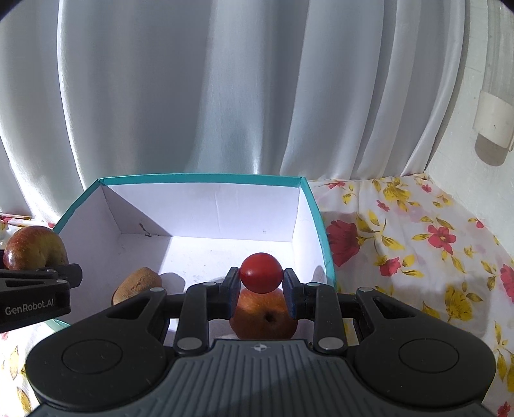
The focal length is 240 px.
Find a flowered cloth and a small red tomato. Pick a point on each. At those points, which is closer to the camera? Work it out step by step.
Flowered cloth: at (417, 243), depth ≈ 33.0 cm
Small red tomato: at (261, 271), depth ≈ 13.3 cm
Depths: 13.3 < 33.0
Closer to the camera: small red tomato
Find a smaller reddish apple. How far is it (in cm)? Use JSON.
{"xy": [265, 315], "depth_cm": 20.6}
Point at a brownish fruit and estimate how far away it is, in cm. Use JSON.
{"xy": [138, 284], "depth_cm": 23.8}
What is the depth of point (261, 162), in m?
0.394
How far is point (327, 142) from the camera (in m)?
0.397
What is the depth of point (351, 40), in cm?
26.6
